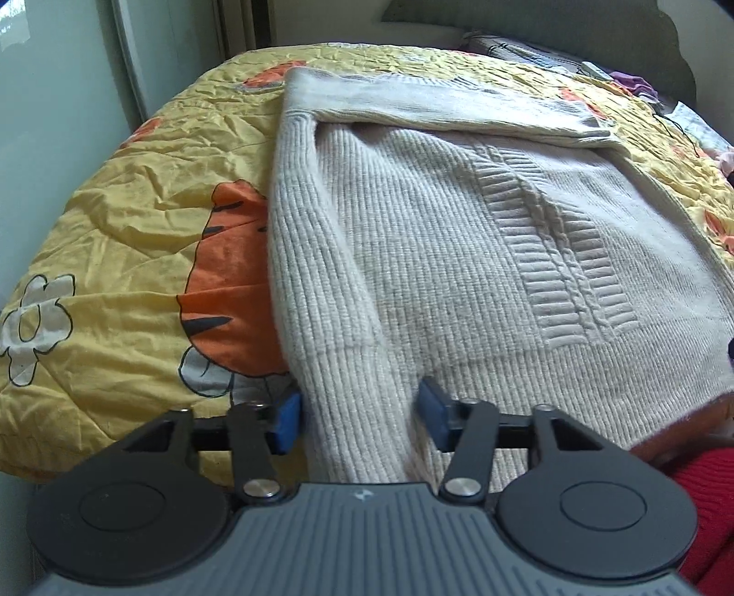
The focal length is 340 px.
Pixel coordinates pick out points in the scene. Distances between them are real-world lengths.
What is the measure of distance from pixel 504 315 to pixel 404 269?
64 millimetres

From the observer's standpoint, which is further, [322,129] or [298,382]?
[322,129]

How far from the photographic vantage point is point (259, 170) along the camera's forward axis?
28.1cm

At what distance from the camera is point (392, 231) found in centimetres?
22.0

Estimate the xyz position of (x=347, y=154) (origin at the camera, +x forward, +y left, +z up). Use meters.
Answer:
(0.273, 0.016, 0.121)

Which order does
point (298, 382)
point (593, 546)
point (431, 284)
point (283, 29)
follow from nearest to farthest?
point (593, 546) → point (298, 382) → point (431, 284) → point (283, 29)

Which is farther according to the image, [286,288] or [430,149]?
[430,149]

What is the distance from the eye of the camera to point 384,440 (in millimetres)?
129

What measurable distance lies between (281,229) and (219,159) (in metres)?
0.160

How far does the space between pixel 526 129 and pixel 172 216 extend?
36.8cm

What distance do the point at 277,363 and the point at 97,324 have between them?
132 mm

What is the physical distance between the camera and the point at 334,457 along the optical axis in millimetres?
121

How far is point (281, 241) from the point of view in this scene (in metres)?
0.190

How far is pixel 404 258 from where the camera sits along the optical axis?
0.674 ft

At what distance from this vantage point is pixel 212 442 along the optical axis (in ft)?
0.283

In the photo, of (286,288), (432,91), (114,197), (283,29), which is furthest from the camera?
(283,29)

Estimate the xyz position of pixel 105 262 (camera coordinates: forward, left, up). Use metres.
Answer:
(0.210, 0.203, 0.029)

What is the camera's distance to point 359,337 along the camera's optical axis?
0.513 feet

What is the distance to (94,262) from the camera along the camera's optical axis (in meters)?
0.208

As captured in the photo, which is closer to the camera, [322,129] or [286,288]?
[286,288]

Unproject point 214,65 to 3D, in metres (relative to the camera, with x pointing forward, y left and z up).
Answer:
(1.158, 0.674, 1.040)

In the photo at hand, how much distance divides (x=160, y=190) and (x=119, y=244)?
70mm

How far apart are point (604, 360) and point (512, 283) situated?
0.075m
